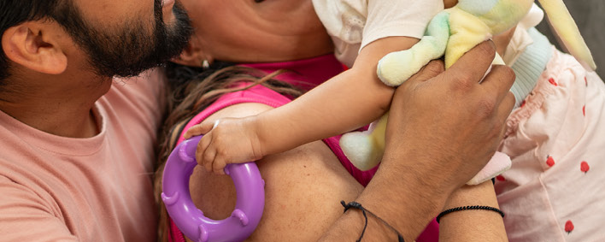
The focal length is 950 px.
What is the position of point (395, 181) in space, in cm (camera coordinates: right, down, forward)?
(10, 7, 107)

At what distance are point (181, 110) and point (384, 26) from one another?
0.34 metres

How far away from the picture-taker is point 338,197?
109 centimetres

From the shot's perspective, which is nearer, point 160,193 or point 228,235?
point 228,235

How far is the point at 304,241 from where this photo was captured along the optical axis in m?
1.07

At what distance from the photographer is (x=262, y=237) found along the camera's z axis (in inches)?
42.3

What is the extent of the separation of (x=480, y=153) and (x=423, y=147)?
9 centimetres

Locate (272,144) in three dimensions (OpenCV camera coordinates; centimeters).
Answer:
(-3, 2, 104)

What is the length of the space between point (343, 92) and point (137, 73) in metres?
0.28

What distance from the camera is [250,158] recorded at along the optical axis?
104 centimetres

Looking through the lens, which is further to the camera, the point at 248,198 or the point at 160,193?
the point at 160,193

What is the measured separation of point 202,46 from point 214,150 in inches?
16.3

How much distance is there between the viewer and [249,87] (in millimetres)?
1231

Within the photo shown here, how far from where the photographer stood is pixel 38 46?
1.11 m

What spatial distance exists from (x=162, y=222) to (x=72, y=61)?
255 millimetres

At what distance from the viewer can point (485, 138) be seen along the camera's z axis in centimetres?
113

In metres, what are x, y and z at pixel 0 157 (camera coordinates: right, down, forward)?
(-0.34, 0.04, 1.04)

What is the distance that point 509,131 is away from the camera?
1.26m

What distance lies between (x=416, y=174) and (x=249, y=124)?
19 cm

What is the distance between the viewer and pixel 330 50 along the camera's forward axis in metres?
1.43
